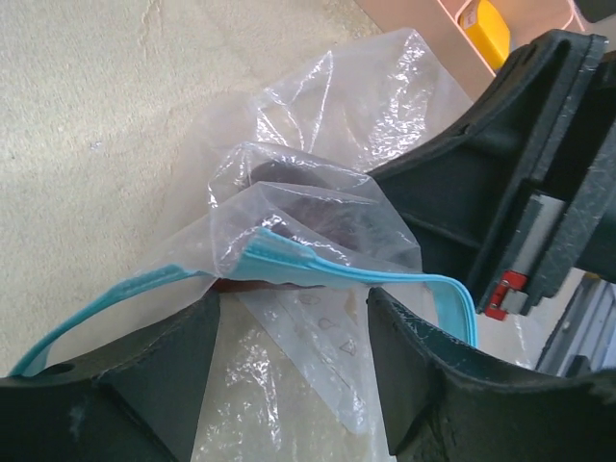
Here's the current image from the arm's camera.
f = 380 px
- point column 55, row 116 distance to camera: 127 millimetres
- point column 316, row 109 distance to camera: 211 millimetres
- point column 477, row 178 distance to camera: 142 millimetres
